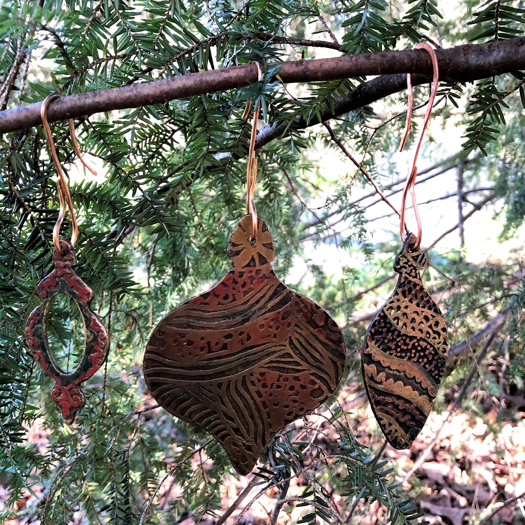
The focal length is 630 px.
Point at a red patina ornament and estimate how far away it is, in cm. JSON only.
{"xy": [92, 333], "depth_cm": 19.1}
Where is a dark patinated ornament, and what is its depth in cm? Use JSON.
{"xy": [244, 353], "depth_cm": 19.7}
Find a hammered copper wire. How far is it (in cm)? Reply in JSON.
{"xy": [405, 135], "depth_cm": 19.4}
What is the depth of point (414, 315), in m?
0.203
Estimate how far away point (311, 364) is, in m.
0.201
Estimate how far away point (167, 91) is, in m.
0.176
